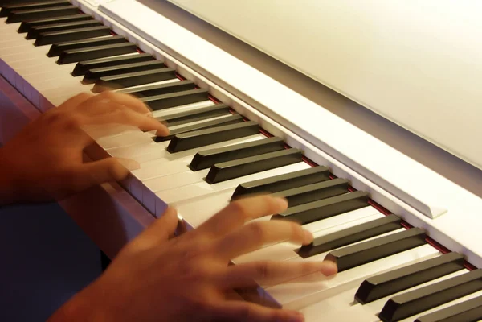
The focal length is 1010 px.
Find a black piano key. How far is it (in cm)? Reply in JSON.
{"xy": [408, 277], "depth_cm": 76.2}
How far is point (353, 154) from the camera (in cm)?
90.9
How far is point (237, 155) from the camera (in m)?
0.920
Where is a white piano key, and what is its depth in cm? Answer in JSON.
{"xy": [342, 279], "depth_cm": 76.0}
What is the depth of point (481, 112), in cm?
85.1
